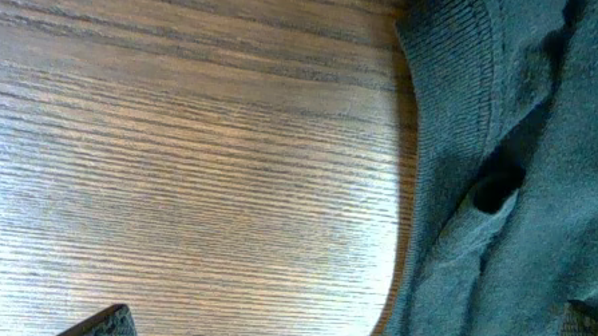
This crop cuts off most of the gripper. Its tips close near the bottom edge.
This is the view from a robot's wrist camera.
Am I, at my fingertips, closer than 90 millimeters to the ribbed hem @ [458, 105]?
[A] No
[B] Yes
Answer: [B] Yes
